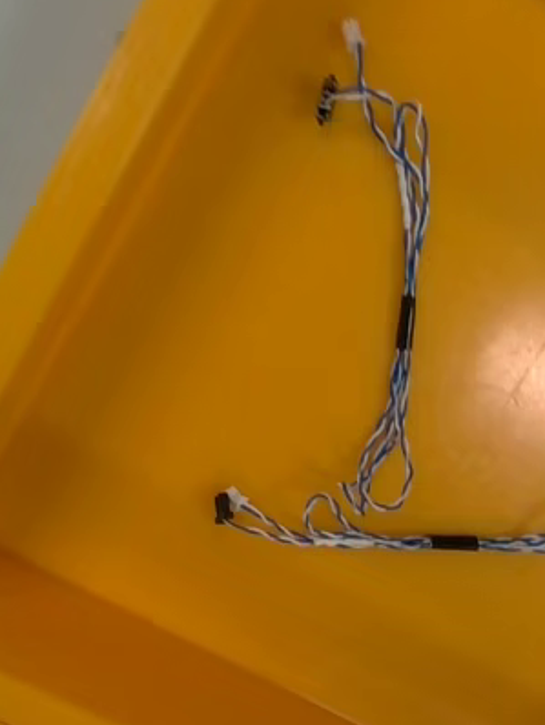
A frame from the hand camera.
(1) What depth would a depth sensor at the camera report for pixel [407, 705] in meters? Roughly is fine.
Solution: 0.29 metres
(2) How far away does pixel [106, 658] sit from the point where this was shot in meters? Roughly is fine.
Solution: 0.24 metres
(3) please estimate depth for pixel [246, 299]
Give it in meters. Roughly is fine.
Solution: 0.26 metres
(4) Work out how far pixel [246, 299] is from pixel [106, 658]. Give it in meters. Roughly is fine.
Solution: 0.14 metres
